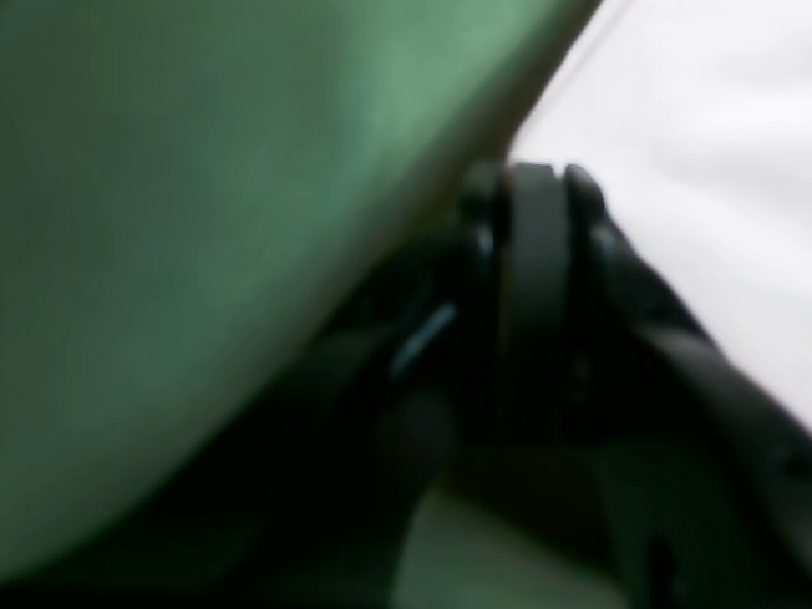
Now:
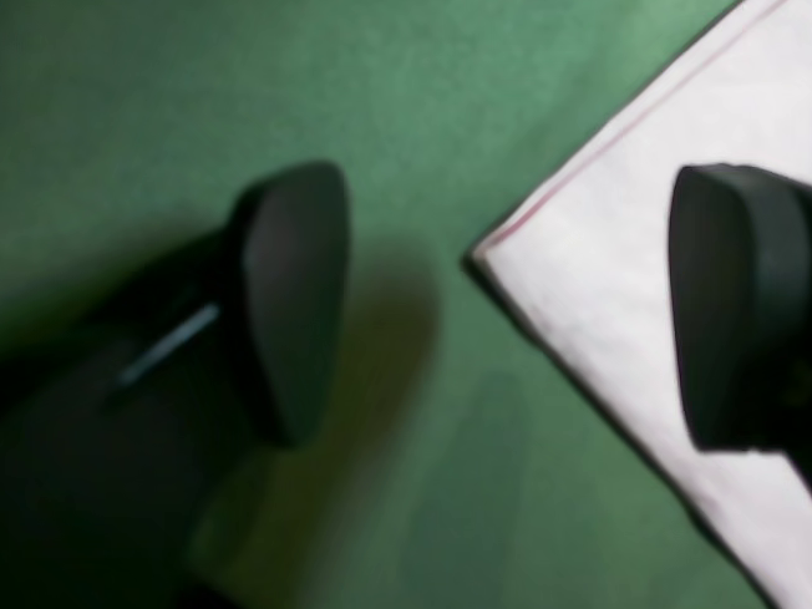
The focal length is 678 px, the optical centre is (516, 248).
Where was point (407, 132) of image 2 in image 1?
[226, 310]
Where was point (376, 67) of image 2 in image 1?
[190, 271]
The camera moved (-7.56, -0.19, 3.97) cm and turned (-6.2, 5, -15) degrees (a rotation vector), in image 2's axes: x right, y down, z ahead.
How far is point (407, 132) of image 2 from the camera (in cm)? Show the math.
In image 1: (226, 310)
Lens distortion: small
With the camera's turn undone = (226, 310) rotated by (6.2, -5, 15) degrees = (156, 150)
Shift in x = 156 - 407 = -251 px
Pixels from centre = 156 - 516 = -360 px
Depth = (focal length * move right - pixels from centre * move ahead) / shift = (678 * (-7.56) - (-360) * 3.97) / (-251) = (-5125.68 - (-1429.2)) / (-251) = -3696.48 / (-251) = 14.7 cm
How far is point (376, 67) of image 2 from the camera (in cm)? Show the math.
In image 1: (190, 271)
Lens distortion: small
With the camera's turn undone = (190, 271) rotated by (6.2, -5, 15) degrees = (126, 99)
Shift in x = 126 - 376 = -250 px
Pixels from centre = 126 - 516 = -390 px
Depth = (focal length * move right - pixels from centre * move ahead) / shift = (678 * (-7.56) - (-390) * 3.97) / (-250) = (-5125.68 - (-1548.3)) / (-250) = -3577.38 / (-250) = 14.3 cm
